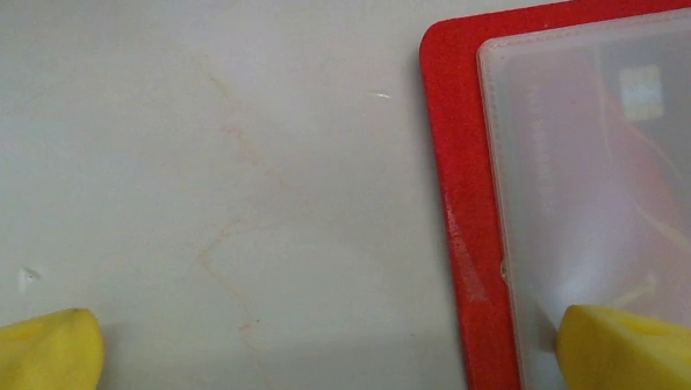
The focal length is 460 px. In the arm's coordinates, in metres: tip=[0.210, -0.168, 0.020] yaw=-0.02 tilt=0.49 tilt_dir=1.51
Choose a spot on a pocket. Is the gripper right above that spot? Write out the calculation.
Pocket: at (598, 175)
Going straight down, the gripper lands at: (326, 321)
Gap right in the picture ≈ 0.060 m
Gap up in the picture ≈ 0.031 m
Picture right, in the arm's axes = (cos(yaw), sin(yaw)) = (cos(-0.02), sin(-0.02)) = (1.000, -0.020)
Picture up, in the arm's axes = (-sin(yaw), cos(yaw)) = (0.020, 1.000)
Move = gap right × picture right + gap up × picture up = 0.060 × (1.000, -0.020) + 0.031 × (0.020, 1.000) = (0.061, 0.030) m
New position = tip + move = (0.210, -0.168) + (0.061, 0.030) = (0.271, -0.138) m
Distance to move = √(0.061² + 0.030²) = 0.068 m
Lined up (within 0.02 m)? 0.068 ≥ 0.02, so no
